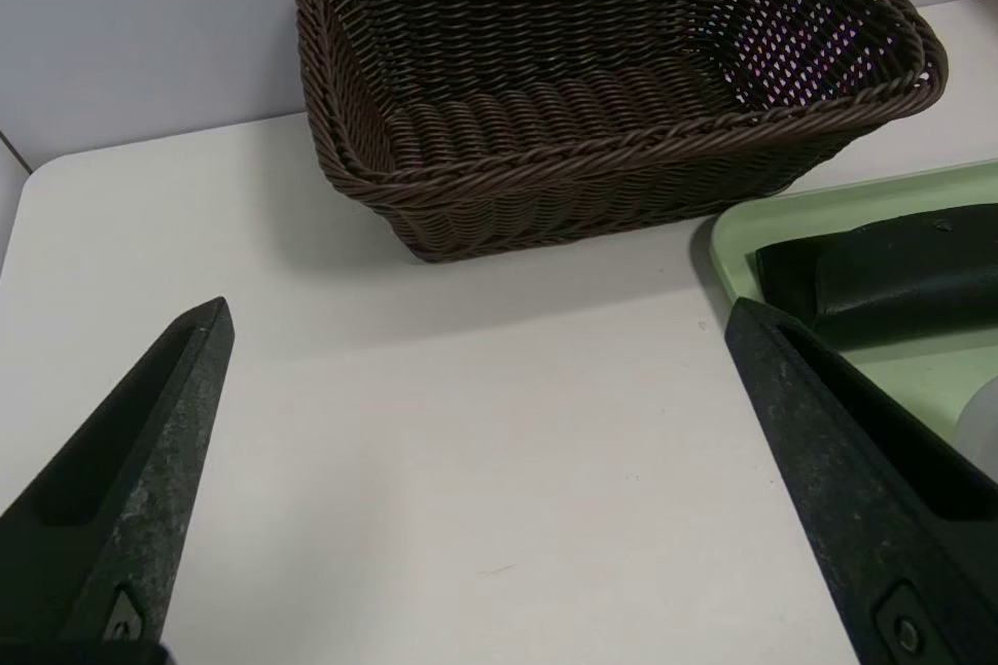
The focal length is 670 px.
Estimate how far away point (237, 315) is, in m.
0.390
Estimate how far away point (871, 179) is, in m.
0.379
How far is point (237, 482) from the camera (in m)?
0.335
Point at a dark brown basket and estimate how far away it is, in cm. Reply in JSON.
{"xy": [551, 105], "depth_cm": 44.1}
